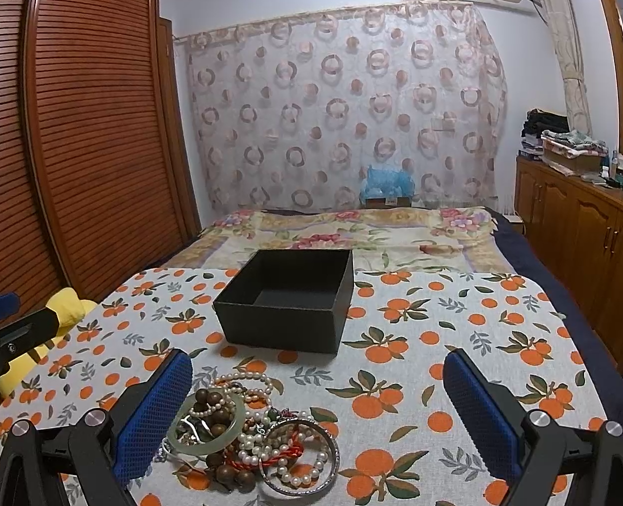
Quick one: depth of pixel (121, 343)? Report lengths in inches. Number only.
13.5

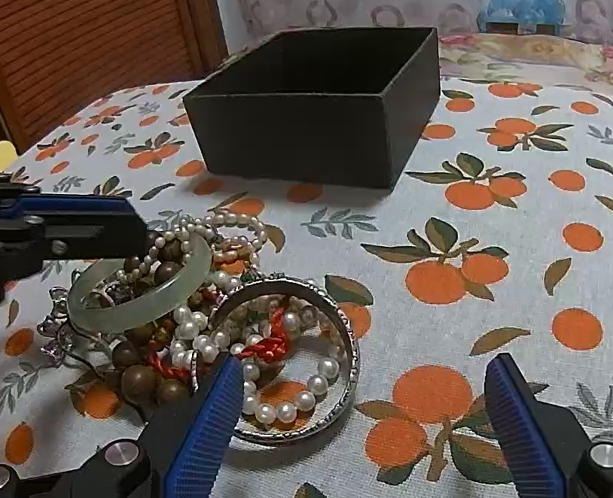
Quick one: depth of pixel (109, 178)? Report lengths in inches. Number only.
13.3

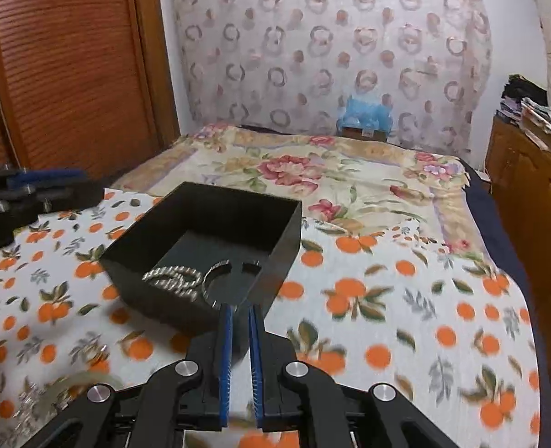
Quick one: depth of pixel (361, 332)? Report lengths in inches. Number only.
7.9

